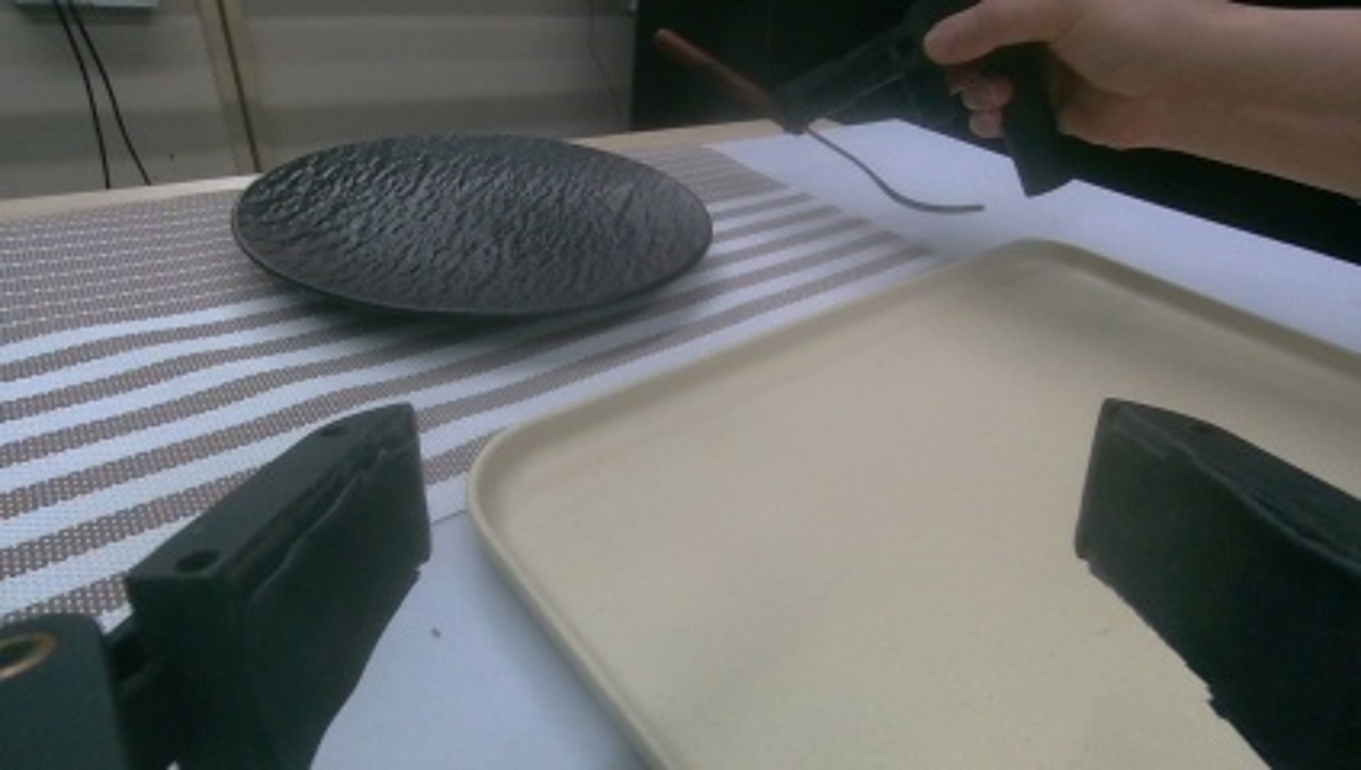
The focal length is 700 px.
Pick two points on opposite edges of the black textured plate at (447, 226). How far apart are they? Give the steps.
Real size ≈ 20.2 cm
Opposite edges: (235, 226), (710, 226)
Apparent size = 710 - 235 = 475 px
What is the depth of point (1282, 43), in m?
0.28
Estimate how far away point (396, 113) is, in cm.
145.1
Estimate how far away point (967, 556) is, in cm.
20.5
